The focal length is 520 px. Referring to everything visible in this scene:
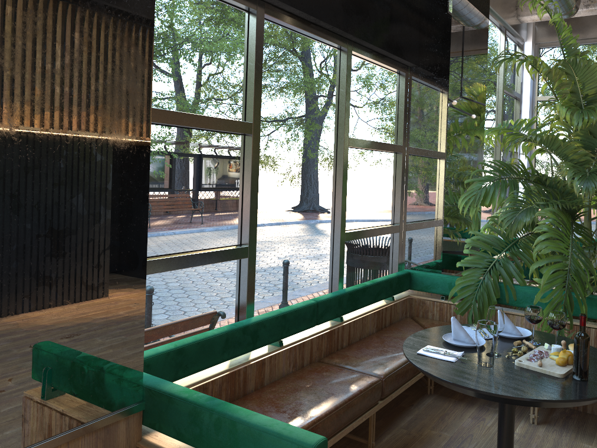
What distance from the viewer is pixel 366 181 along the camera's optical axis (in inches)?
164

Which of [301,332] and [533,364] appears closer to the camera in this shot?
[533,364]

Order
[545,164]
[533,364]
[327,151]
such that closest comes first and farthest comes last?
[533,364], [327,151], [545,164]

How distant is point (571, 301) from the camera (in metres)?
3.51

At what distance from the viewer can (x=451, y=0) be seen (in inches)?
166

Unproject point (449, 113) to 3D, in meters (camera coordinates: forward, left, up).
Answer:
(4.32, -1.28, 0.94)

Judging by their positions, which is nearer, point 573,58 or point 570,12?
point 573,58

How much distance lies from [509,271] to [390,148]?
1.39 meters

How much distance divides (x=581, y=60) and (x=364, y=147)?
1.85 meters

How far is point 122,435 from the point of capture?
202 centimetres

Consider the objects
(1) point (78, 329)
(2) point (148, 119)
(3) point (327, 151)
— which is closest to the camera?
(1) point (78, 329)

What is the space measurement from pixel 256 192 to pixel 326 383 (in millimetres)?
1153

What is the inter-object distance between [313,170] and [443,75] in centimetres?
162

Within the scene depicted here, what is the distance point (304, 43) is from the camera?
3364 millimetres

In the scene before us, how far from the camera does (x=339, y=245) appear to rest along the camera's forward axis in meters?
3.81

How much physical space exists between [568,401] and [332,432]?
3.76 feet

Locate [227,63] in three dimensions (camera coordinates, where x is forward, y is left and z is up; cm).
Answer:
(285, 39, 88)

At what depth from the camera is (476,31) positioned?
473cm

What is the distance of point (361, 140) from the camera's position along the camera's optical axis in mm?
3929

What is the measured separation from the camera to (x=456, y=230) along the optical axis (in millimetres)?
4649

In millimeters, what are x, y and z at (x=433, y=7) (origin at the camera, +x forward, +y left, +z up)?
(4313, -1156, 1868)

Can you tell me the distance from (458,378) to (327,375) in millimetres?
967
